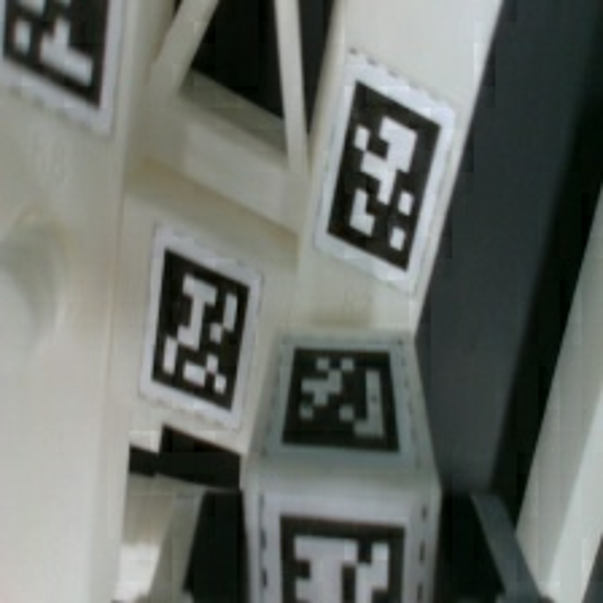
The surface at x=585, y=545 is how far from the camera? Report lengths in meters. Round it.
roughly 0.21 m
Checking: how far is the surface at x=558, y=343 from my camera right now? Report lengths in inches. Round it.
roughly 9 in
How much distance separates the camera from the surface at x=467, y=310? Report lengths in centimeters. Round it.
roughly 21 cm
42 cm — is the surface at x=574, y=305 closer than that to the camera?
yes
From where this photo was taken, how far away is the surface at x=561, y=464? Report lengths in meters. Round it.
roughly 0.21 m
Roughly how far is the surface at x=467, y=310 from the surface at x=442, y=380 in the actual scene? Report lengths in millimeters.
roughly 24 mm
